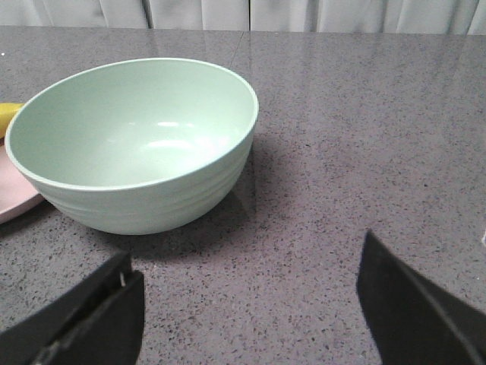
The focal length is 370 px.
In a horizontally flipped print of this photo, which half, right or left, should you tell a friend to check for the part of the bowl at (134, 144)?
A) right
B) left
A

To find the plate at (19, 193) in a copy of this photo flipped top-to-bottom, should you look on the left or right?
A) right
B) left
B

